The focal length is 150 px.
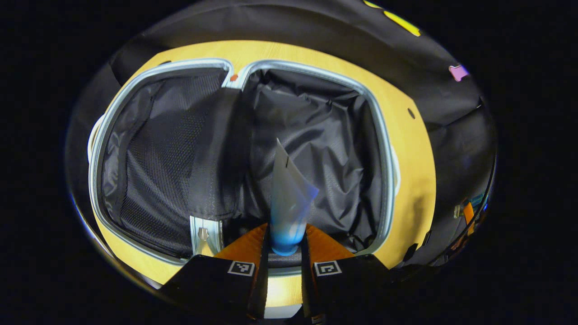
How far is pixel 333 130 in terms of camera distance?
23.0 cm

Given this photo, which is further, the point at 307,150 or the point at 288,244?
the point at 307,150

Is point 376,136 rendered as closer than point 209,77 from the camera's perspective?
No

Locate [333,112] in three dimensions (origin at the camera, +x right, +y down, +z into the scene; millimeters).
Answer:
(84, -110, 242)

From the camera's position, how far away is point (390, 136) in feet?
1.000

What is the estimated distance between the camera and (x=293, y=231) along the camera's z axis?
0.105m

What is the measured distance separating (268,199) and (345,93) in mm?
244

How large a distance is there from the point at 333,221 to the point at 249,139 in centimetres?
18.3

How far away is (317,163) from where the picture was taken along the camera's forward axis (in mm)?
211

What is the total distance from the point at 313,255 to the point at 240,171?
12.4 cm

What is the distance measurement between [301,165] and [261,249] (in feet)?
0.462

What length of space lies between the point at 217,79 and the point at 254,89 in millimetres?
64

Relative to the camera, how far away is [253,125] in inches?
7.64

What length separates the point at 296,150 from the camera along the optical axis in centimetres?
20.7

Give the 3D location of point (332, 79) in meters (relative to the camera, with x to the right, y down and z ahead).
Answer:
(0.076, -0.167, 0.199)

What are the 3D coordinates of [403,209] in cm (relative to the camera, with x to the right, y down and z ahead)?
(31.1, 13.6, 28.1)

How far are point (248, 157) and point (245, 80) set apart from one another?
116mm

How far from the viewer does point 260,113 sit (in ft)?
0.670

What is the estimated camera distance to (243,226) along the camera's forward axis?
0.538ft

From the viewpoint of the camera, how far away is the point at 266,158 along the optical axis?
0.635 feet

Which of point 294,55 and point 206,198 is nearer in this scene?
point 206,198

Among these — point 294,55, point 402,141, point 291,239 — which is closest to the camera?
point 291,239

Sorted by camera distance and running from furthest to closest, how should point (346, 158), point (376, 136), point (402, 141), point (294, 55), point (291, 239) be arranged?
point (402, 141), point (294, 55), point (346, 158), point (376, 136), point (291, 239)
